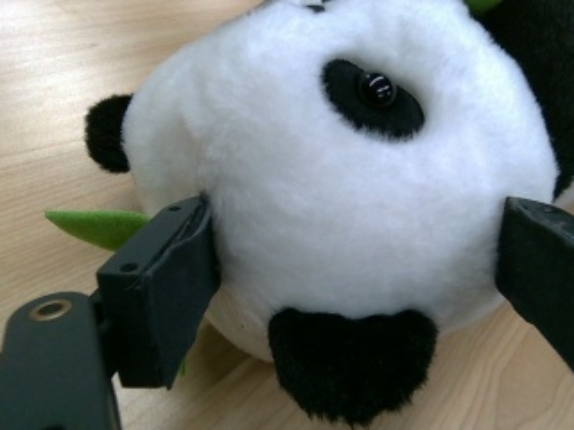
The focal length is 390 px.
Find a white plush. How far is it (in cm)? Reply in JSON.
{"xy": [357, 215], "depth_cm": 8.7}
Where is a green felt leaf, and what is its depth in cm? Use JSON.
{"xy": [117, 228], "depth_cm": 11.5}
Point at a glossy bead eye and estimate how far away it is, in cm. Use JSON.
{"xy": [377, 86], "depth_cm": 10.0}
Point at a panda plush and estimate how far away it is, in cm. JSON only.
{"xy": [356, 119], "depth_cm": 9.7}
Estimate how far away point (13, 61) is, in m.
0.20
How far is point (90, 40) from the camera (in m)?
0.23
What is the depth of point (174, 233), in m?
0.07
